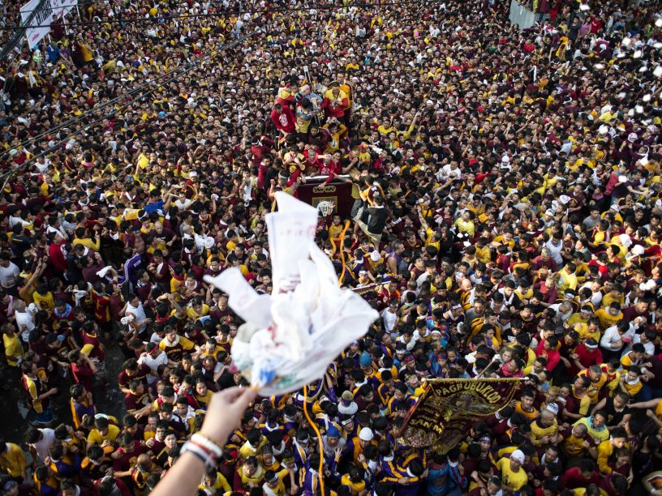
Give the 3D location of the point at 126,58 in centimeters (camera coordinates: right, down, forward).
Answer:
(-678, -626, 1774)

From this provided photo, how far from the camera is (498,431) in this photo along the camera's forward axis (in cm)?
554

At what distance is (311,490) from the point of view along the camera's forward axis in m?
4.96

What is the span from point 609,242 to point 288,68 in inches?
488

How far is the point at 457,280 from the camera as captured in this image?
7.64 m

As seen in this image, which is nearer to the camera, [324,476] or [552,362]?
[324,476]

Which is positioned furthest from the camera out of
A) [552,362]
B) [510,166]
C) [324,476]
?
[510,166]

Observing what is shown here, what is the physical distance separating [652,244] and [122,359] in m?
7.93

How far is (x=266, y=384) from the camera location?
84.3 inches

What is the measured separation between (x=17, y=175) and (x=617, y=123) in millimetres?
12457

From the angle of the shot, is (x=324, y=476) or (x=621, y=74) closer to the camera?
(x=324, y=476)

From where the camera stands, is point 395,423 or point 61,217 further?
point 61,217

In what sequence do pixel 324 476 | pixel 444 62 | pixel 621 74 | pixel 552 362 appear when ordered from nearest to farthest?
pixel 324 476 → pixel 552 362 → pixel 621 74 → pixel 444 62

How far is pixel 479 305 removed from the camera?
6.90 meters

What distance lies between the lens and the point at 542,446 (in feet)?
17.8

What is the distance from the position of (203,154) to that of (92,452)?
745 centimetres

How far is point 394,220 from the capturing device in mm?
9252

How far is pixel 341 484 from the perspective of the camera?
5090mm

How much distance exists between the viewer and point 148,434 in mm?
5339

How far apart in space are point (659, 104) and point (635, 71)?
8.00 ft

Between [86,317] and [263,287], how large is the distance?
2344 mm

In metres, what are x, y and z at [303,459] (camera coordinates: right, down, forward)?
(-0.27, 2.03, 5.18)

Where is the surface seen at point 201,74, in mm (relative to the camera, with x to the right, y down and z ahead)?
(-4151, -5551, 17269)
